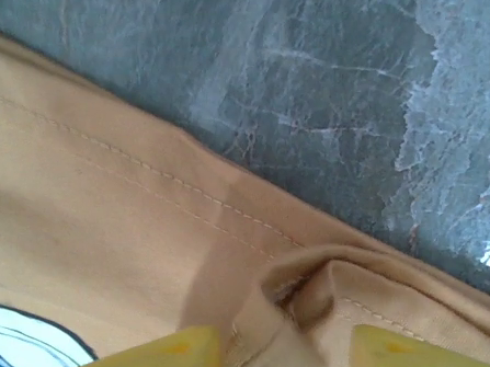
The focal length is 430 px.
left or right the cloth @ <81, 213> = left
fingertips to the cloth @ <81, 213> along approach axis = 0.028 m
